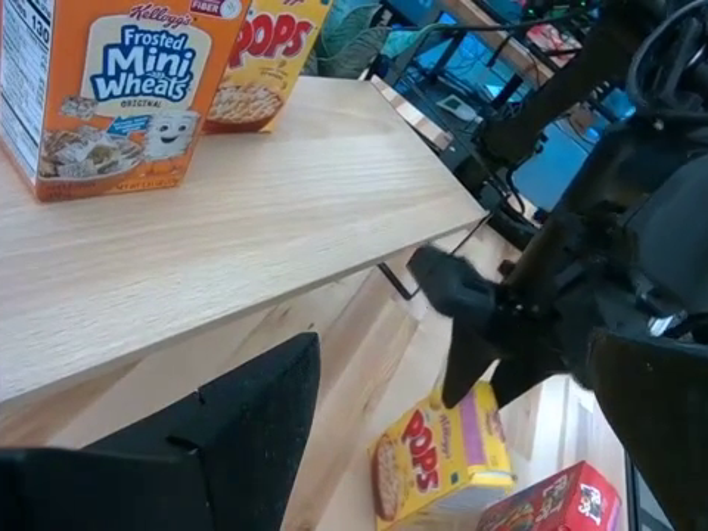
Is the gripper more to the left than the orange cereal box at (114, 64) is? (Y/N) N
what's the forward distance to the orange cereal box at (114, 64) from the fingertips along the gripper's axis
Roughly is fine. 109 mm
In the tool frame, where vertically is the orange cereal box at (114, 64) compared with the gripper's line of pointing? Roughly is fine. up: 68 mm
